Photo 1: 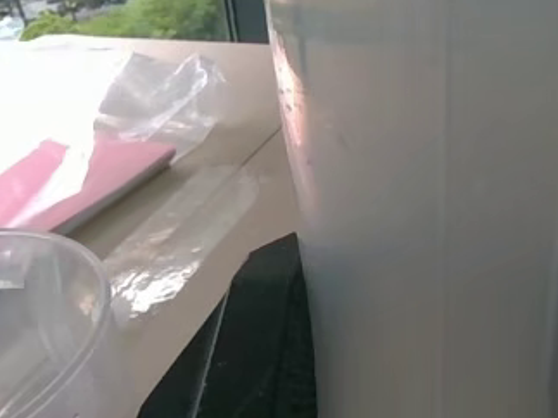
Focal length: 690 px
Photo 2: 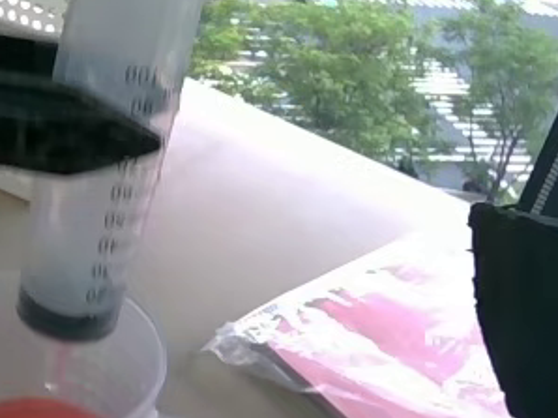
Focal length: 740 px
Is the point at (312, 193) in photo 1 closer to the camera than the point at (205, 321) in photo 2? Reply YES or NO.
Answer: YES
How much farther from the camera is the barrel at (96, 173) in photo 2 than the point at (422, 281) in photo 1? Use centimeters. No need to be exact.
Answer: 16
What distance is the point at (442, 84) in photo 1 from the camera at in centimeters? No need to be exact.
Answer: 6
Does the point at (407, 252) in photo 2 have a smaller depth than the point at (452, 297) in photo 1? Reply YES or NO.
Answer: NO
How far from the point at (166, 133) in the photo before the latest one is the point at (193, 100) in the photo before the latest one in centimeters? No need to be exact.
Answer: 4
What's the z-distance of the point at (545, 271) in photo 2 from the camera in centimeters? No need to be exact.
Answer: 9
